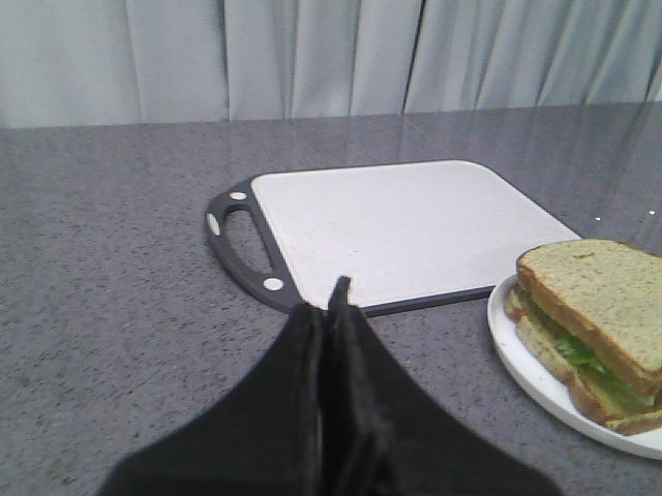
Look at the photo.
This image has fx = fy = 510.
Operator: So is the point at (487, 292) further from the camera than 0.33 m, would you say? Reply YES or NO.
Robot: YES
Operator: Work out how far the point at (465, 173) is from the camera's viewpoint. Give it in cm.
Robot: The depth is 63.5 cm.
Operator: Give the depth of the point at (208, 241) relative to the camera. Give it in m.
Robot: 0.472 m from the camera.
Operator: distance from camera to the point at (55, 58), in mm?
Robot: 623 mm.
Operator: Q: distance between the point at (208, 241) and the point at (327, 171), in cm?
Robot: That's roughly 19.3 cm.
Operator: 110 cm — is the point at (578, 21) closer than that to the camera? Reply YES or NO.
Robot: YES
